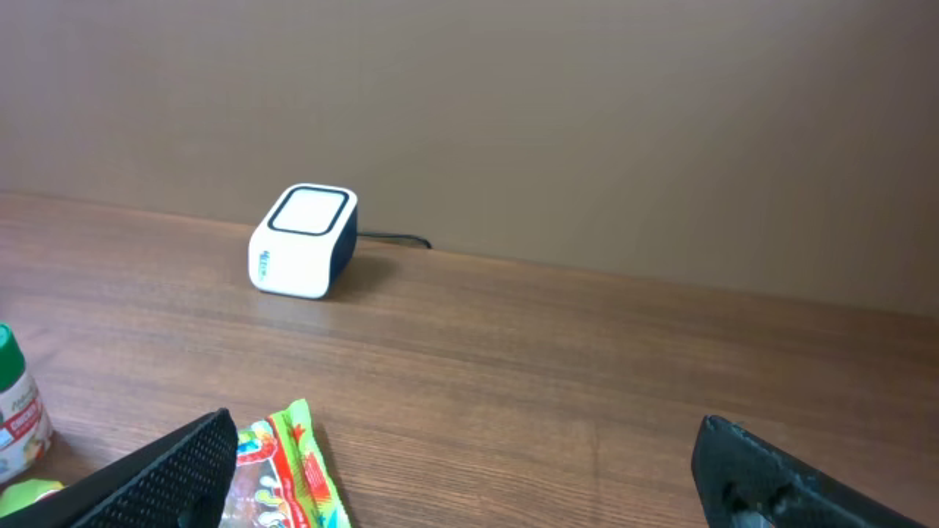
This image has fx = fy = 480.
Q1. Viewed in portrait after a clockwise quarter-turn, does the candy bag located at (282, 492) lie toward the top or bottom? Answer in JSON.
A1. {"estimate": "top"}

Q2. Swiping the green-lidded can located at (24, 440) away from the gripper: right or left, from the camera's view? Answer in JSON.
A2. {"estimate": "left"}

